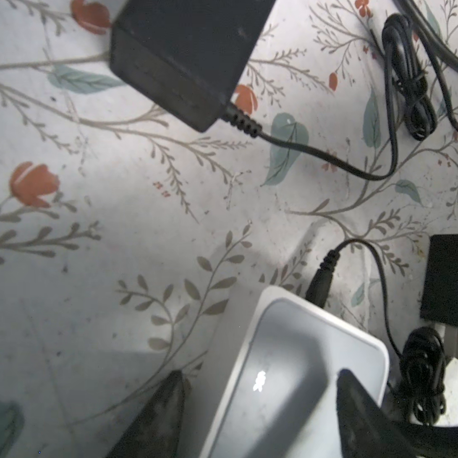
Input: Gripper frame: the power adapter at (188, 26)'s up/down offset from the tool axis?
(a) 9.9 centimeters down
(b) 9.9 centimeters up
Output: b
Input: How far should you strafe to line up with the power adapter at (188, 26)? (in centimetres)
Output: 1.9 centimeters to the left
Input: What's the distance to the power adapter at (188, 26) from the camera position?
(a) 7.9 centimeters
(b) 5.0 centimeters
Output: a
